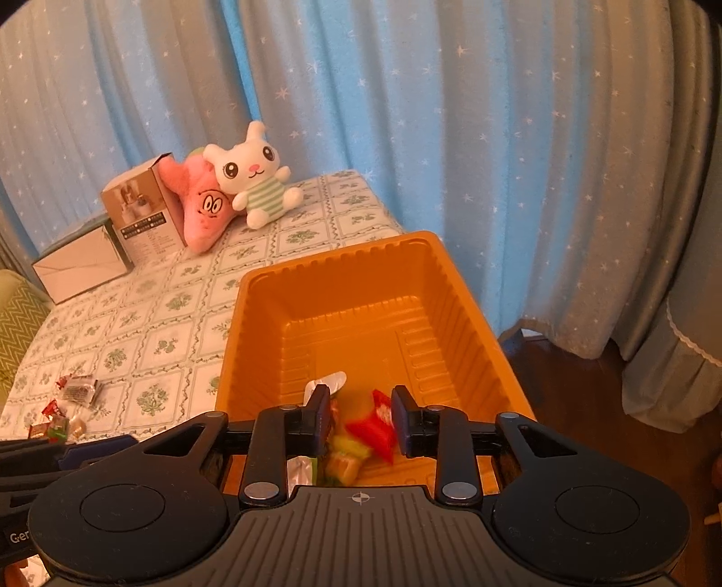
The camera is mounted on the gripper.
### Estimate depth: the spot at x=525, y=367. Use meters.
About 1.134 m from the camera.

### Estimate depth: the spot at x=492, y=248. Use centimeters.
The depth is 87.7 cm.

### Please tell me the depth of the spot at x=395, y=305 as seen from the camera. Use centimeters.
I'd estimate 37.7 cm.

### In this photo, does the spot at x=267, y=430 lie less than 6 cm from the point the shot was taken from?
no

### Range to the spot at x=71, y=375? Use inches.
Roughly 14.4 in.

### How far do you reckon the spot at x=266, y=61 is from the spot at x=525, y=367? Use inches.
Estimated: 48.8 in.

